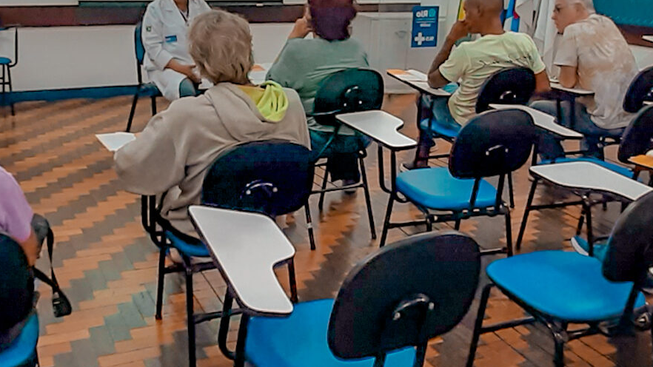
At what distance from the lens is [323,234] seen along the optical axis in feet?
12.4

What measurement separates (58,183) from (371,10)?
4107mm

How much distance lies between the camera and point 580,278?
88.7 inches

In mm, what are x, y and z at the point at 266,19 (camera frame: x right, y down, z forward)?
(-605, -1665, 6891)

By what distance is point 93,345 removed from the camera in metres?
2.74

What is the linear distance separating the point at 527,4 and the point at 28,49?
15.6 feet

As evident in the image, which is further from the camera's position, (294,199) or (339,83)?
(339,83)

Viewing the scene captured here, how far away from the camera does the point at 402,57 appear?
7308mm

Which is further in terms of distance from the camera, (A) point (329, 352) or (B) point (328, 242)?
(B) point (328, 242)

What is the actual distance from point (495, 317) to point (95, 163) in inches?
115

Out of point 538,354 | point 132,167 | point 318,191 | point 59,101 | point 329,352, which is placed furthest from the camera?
point 59,101

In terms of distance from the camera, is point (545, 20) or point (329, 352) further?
point (545, 20)

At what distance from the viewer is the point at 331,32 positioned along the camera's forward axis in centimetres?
335

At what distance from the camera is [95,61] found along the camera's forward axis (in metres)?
6.40

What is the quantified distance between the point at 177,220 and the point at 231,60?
592mm

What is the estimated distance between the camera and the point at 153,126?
7.52ft

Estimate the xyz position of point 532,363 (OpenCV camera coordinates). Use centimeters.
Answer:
(79, 68, 272)

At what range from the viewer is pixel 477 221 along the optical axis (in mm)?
4043

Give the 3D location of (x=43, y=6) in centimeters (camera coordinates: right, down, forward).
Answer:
(-249, -158, 606)

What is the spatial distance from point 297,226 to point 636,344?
5.86ft

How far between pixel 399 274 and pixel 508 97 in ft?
7.93

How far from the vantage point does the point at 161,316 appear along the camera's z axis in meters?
2.93

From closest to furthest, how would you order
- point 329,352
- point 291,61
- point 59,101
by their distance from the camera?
1. point 329,352
2. point 291,61
3. point 59,101
